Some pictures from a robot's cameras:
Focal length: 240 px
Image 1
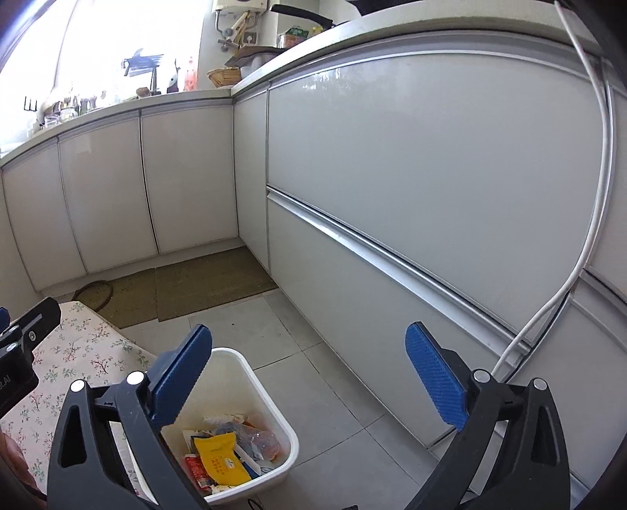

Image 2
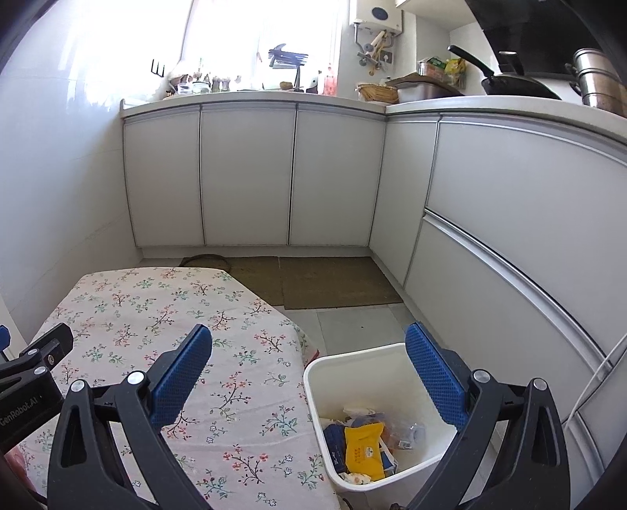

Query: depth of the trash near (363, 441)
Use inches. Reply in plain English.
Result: Its depth is about 13.5 in.
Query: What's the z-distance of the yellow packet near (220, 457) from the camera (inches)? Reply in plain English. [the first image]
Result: 11.6 in, roughly.
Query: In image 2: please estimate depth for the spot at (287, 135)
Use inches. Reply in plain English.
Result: About 35.7 in.
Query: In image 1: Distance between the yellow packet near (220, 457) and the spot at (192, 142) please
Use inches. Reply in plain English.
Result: Looks like 40.9 in.
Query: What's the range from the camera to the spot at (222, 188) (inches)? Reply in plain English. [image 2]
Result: The camera is 38.1 in from the spot at (222, 188).
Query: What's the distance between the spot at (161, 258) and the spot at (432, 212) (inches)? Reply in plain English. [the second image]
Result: approx 48.9 in
